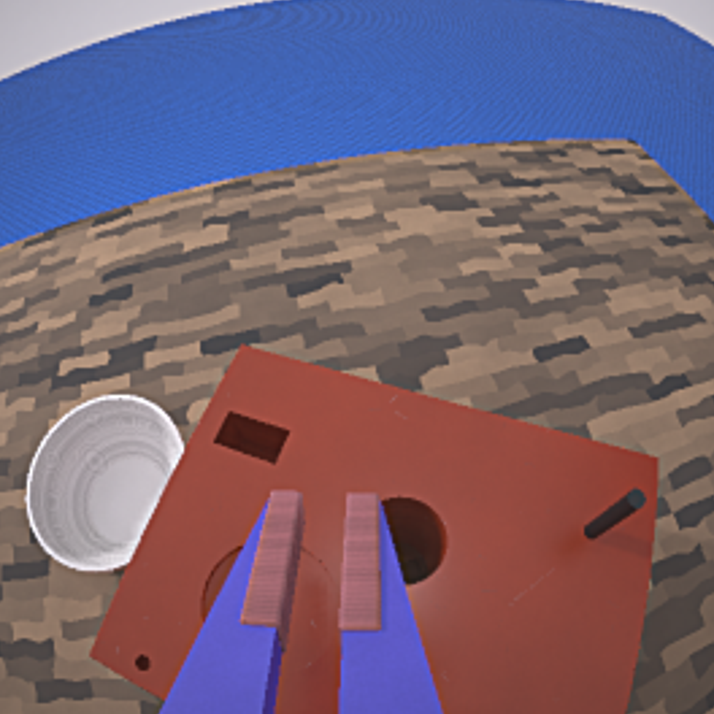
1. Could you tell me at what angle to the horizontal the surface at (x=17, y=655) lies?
0°.
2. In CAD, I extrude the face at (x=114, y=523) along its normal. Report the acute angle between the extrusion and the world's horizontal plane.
88°.
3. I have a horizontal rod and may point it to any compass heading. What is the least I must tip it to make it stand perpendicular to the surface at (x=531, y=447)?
90°.
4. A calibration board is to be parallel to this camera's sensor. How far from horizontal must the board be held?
35°.
